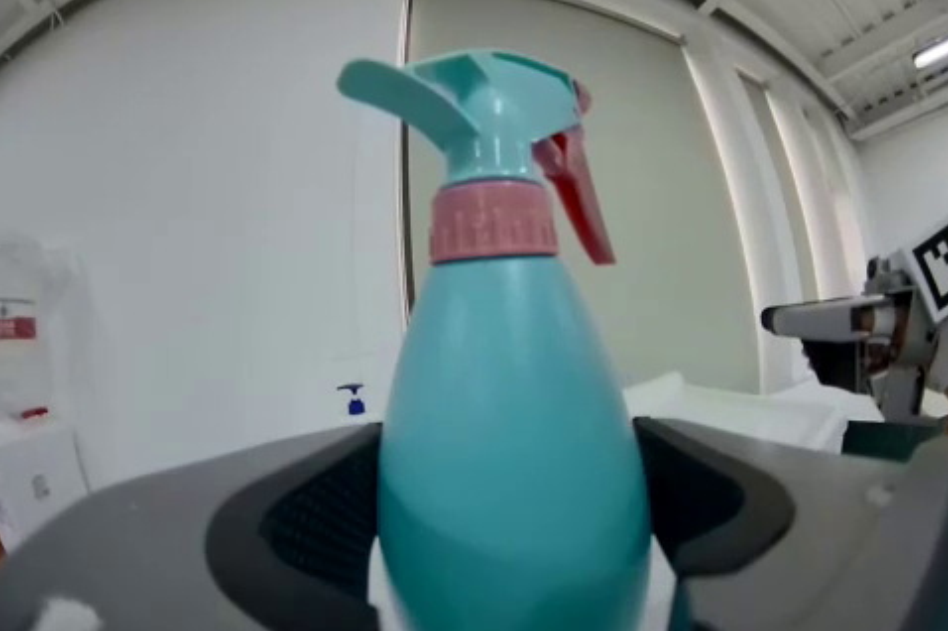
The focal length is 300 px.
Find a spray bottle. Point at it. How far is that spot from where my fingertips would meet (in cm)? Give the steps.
Where the fingertips would meet: at (523, 418), depth ≈ 11.0 cm
Spray bottle: at (506, 451), depth ≈ 5.3 cm
Ahead = object depth − fingertip depth = 5.3 − 11.0 = -5.7 cm
Right of the fingertips ≈ -0.7 cm
Down from the fingertips ≈ -2.0 cm
Total distance = √(ahead² + right² + down²) = √((-5.7)² + (-0.7)² + (-2.0)²) = 6.1 cm
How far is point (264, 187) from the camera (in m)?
0.56
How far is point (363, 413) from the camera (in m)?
0.53
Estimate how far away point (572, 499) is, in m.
0.05
